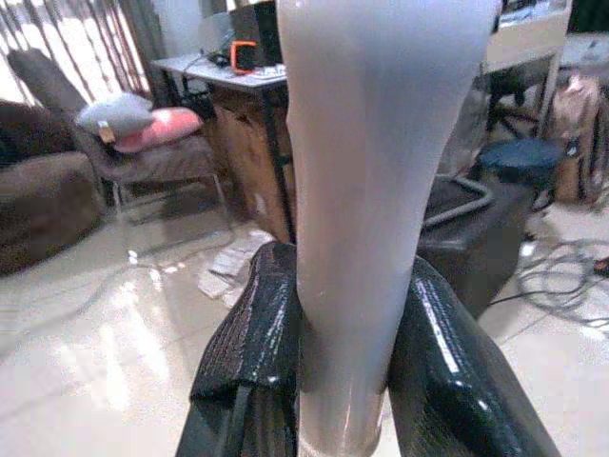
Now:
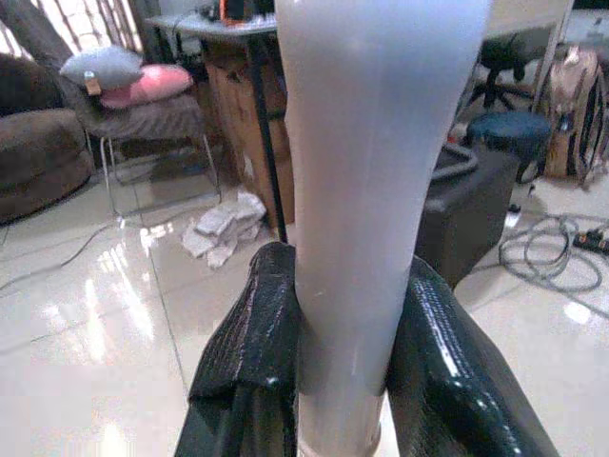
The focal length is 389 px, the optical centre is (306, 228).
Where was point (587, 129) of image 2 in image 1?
[594, 154]
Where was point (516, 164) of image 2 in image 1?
[528, 193]
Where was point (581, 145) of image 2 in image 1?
[590, 169]
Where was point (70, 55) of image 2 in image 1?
[84, 104]
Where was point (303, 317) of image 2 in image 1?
on the gripper
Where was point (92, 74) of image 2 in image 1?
[106, 124]
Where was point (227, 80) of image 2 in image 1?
[237, 122]
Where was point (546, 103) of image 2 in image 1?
[552, 130]
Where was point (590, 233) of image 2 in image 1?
[608, 260]
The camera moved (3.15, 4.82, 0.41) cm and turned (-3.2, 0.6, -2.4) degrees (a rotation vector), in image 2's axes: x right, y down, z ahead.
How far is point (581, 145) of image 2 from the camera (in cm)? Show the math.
Same point in image 1: (590, 169)
Lens distortion: small
Without the rotation = (590, 169) rotated by (3.2, -0.6, 2.4) degrees = (589, 159)
Disparity in y = 159 - 145 = 14 px
Pixels from centre = 159 - 228 = -69 px
Depth = (focal length * move down - pixels from centre * move ahead) / disparity = (389 * 4.82 - (-69) * 0.41) / 14 = (1874.98 - (-28.29)) / 14 = 1903.27 / 14 = 135.9 cm
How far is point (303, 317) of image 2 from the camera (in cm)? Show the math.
Same point in image 1: it moves with the camera, so can't triangulate
Estimated depth ≈ 7.0 cm
